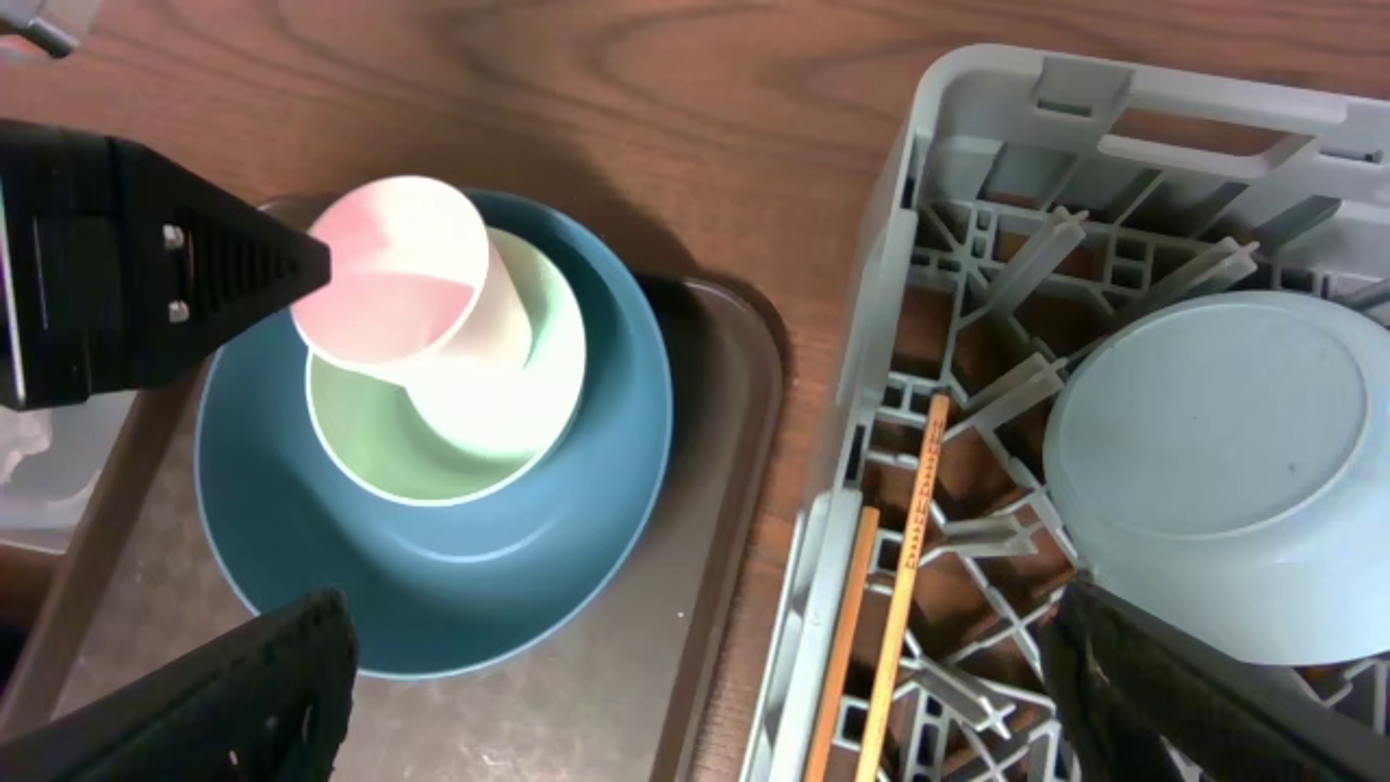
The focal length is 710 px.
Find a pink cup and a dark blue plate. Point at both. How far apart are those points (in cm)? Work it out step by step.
Pink cup: at (413, 318), depth ≈ 26.8 cm
Dark blue plate: at (465, 576), depth ≈ 31.2 cm
Offset in the image plane ≈ 11.1 cm
Depth offset = 31.2 - 26.8 = 4.4 cm
Distance = √(offset in the image plane² + depth offset²) = √(11.1² + 4.4²) = 11.9 cm
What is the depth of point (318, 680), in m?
0.086
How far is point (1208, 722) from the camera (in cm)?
6.8
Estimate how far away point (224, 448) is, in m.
0.299
